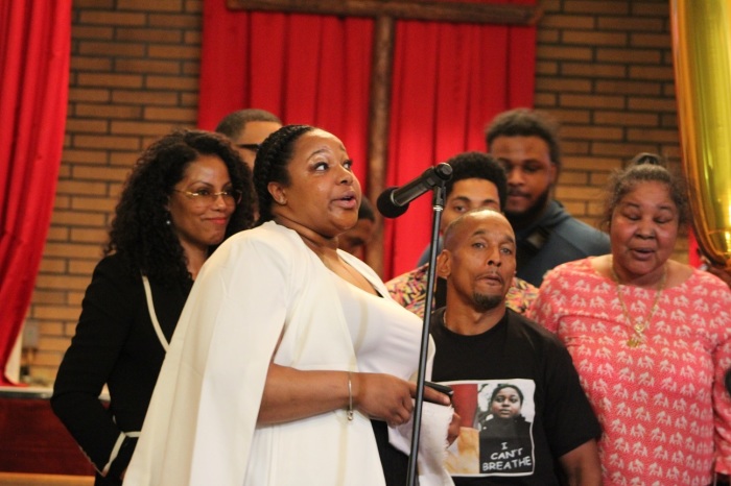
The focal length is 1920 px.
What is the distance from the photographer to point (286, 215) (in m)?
4.57

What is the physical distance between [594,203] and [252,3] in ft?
7.39

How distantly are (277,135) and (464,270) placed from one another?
1026 millimetres

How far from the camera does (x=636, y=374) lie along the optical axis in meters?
5.36

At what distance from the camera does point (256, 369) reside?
12.9 feet

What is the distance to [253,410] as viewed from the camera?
155 inches

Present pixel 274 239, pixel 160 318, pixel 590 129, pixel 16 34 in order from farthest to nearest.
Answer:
pixel 590 129 → pixel 16 34 → pixel 160 318 → pixel 274 239

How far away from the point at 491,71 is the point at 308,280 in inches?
258

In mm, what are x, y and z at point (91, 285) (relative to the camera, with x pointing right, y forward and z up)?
(-735, 5143, -113)

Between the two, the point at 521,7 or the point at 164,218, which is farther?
the point at 521,7

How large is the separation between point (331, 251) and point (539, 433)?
90 centimetres

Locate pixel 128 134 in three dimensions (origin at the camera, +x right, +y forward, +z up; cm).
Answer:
(-133, 1082, 62)

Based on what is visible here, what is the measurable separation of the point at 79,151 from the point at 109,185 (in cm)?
26

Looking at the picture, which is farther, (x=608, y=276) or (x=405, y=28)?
(x=405, y=28)

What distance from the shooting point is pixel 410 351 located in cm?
453

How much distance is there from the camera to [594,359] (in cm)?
545

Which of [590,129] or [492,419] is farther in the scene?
[590,129]

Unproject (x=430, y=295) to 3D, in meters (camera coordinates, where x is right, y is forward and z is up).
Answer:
(0.14, 4.09, -0.11)

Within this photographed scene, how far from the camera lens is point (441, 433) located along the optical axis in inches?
176

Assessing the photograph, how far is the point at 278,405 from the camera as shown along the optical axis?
3.98m

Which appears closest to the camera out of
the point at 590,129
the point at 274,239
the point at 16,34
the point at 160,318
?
the point at 274,239

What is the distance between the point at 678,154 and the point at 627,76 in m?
0.53

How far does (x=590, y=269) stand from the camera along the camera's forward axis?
589 cm
